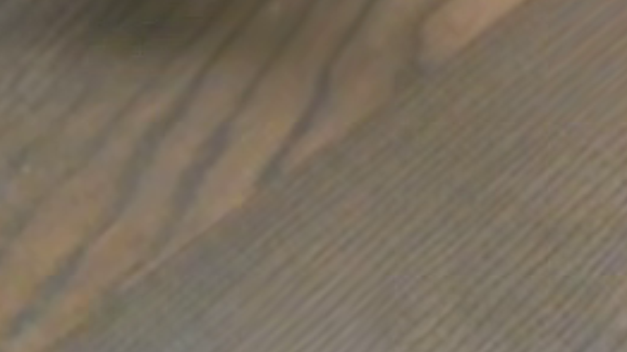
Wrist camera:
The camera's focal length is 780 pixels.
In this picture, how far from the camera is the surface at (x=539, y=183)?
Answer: 304 mm
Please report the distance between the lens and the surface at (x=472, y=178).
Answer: 303 mm
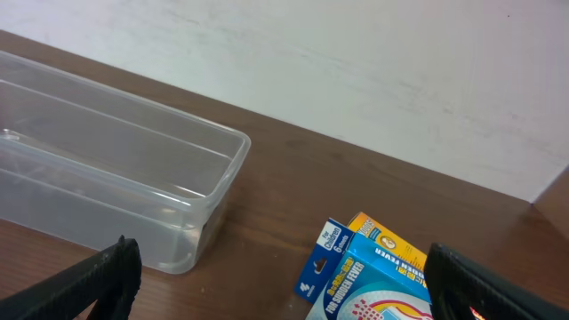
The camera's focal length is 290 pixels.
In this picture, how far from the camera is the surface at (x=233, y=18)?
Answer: 533 mm
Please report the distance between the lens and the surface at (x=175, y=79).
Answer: 607 mm
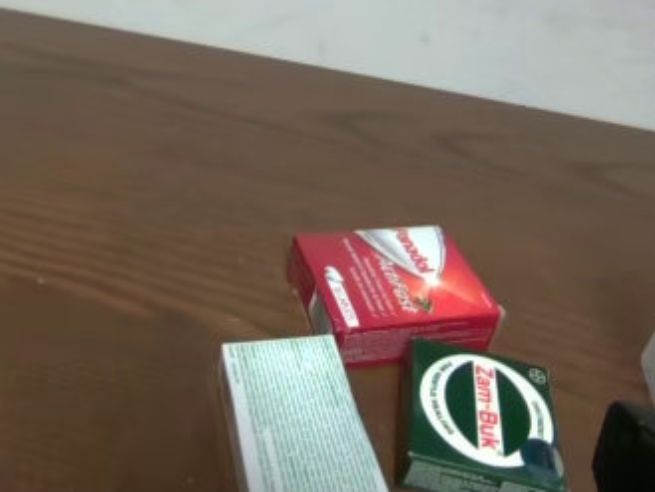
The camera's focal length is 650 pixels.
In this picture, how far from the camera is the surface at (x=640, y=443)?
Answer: 83 mm
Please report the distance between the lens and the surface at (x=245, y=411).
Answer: 252 mm
